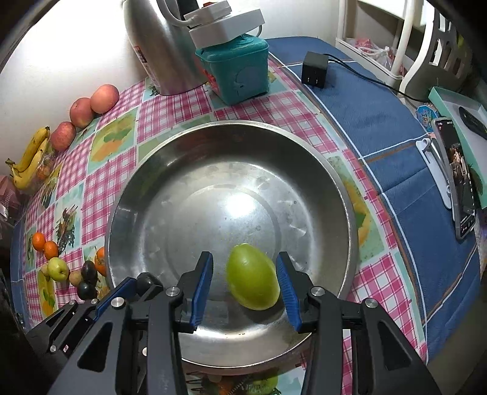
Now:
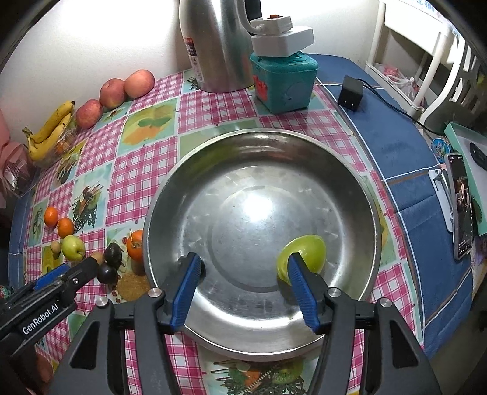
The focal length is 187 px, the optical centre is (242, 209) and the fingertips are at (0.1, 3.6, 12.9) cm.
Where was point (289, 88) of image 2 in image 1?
[238, 75]
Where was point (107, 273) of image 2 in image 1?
[85, 290]
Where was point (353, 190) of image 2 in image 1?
[318, 176]
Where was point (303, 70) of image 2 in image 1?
[248, 53]
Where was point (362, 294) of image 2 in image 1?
[339, 295]
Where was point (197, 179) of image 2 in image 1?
[152, 187]
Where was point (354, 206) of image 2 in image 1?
[322, 193]
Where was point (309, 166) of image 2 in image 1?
[265, 155]
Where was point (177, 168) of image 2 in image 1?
[130, 179]
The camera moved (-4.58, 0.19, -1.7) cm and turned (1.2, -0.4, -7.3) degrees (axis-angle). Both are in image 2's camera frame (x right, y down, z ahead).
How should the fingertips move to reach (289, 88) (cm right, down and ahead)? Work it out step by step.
Same point in image 1: (238, 75)
Lens distortion: too large to triangulate
Depth ≈ 20.8 cm
Right of the camera ≈ 6.3 cm
Down from the camera ≈ -16.2 cm
From the fingertips = (right, down, depth) − fingertips = (6.3, -16.2, 20.8) − (0.1, 3.6, 12.9) = (6.2, -19.8, 7.9) cm
Between the fingers? no
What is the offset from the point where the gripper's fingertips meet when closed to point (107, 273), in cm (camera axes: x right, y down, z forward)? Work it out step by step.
Same point in image 1: (85, 290)
Lens distortion: too large to triangulate
Depth ≈ 17.1 cm
Right of the camera ≈ -16.2 cm
Down from the camera ≈ 7.8 cm
From the fingertips = (right, down, depth) − fingertips = (-16.2, 7.8, 17.1) − (0.1, 3.6, 12.9) = (-16.3, 4.2, 4.2) cm
Between the fingers? no
